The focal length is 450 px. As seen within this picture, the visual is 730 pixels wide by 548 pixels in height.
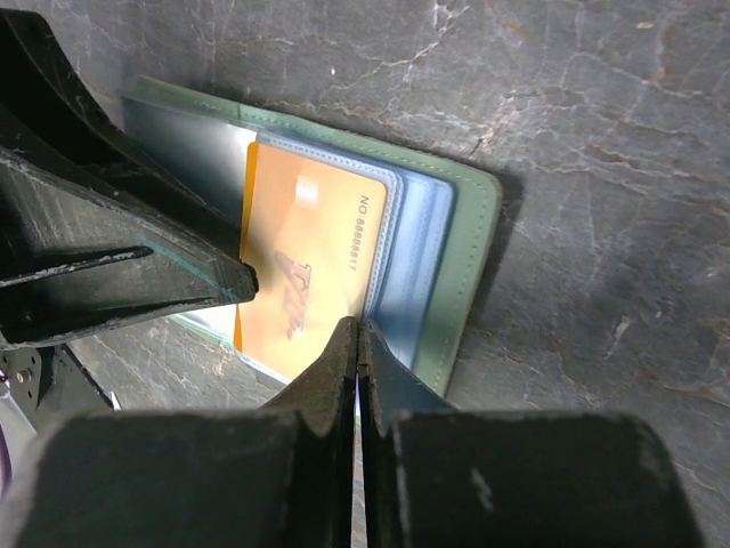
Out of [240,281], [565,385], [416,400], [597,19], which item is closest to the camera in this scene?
[416,400]

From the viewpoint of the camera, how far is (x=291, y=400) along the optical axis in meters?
0.08

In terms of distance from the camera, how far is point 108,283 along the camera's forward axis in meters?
0.15

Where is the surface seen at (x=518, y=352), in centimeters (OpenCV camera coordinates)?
(4.7, 2.3, 13.4)

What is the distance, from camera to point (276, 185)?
15.2cm

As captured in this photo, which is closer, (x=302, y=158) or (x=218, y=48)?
(x=302, y=158)

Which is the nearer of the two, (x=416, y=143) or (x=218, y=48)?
(x=416, y=143)

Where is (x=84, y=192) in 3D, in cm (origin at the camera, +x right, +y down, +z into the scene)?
(-8.3, -2.5, 13.3)

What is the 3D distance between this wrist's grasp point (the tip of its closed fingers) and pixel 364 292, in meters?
0.01

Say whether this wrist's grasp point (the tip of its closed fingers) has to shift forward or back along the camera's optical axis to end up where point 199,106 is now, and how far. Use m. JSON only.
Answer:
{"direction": "forward", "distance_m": 0.027}

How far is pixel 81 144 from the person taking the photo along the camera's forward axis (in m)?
0.16

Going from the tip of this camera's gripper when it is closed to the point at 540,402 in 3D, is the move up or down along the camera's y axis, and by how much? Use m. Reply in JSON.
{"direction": "down", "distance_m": 0.021}

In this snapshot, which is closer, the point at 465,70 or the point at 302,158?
the point at 465,70

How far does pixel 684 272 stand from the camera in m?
0.11

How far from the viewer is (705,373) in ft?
0.36

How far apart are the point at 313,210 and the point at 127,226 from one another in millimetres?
59

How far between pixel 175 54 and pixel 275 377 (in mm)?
139

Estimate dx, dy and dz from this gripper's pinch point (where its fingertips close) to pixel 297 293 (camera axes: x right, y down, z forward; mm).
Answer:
(-21, -11, 10)

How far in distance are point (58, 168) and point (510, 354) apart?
14.6 cm

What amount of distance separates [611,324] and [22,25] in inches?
8.09

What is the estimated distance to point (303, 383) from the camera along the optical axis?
0.09 m

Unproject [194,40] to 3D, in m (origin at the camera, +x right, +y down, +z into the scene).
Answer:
(-0.067, -0.093, 0.175)

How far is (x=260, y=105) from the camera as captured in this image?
0.541 ft

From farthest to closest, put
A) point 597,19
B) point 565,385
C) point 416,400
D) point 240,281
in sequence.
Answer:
point 240,281 > point 565,385 > point 597,19 > point 416,400

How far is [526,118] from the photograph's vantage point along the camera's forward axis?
0.386 ft

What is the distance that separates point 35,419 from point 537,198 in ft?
1.36

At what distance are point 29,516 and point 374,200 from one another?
115 mm
